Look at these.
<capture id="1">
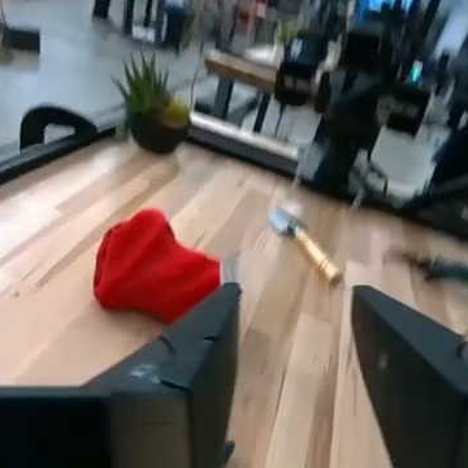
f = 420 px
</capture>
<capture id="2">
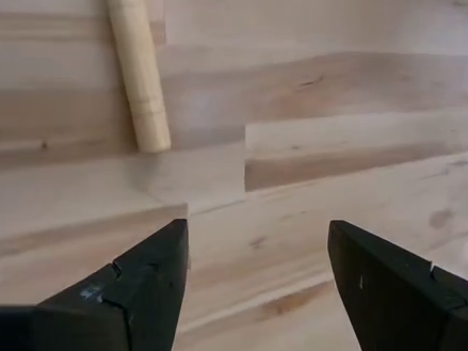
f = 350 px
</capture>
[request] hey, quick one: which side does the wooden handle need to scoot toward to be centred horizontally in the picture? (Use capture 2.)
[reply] right
